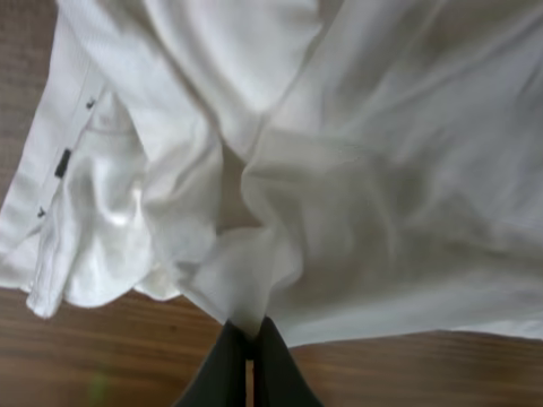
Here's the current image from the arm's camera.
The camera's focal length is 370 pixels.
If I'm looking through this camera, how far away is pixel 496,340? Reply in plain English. From the lens, pixel 496,340 is about 26.5 cm away.
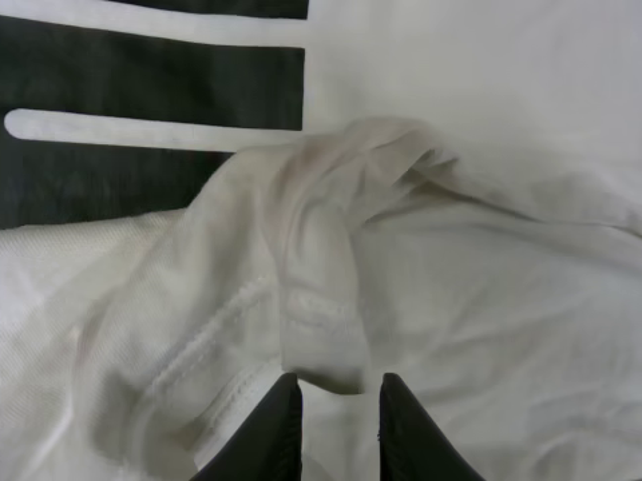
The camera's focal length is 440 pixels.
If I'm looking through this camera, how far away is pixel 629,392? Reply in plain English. From the lens, pixel 629,392 is about 15.8 cm away.
